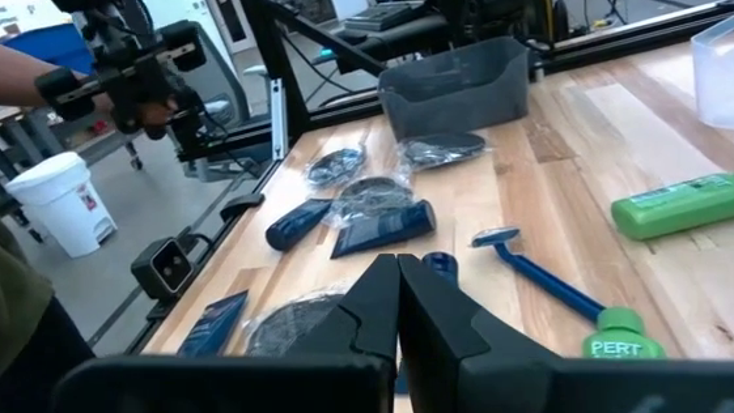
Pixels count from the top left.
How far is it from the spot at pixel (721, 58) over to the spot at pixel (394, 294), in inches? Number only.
17.6
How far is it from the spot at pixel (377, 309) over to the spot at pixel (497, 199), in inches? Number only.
14.2
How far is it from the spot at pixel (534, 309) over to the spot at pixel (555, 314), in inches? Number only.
0.5
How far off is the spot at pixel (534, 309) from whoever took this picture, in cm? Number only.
28.0
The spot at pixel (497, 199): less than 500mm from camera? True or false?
True.
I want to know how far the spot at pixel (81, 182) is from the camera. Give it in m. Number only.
2.675
